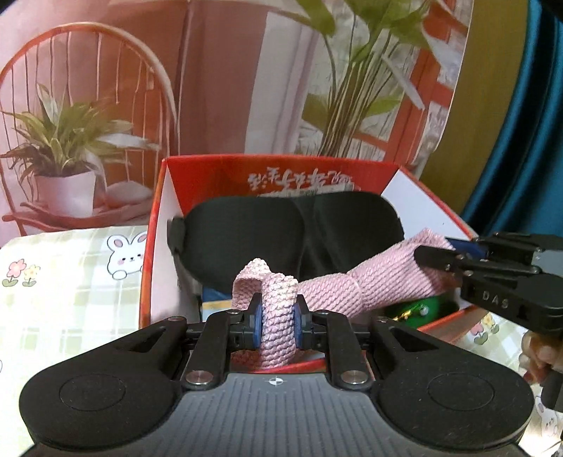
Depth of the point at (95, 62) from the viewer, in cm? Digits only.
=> 23.9
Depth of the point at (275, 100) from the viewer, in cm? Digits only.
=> 37.9
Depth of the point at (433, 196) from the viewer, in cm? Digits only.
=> 28.0
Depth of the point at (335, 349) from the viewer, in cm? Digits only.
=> 7.3
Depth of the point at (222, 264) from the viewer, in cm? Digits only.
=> 20.1
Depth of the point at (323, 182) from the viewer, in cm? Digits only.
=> 31.8
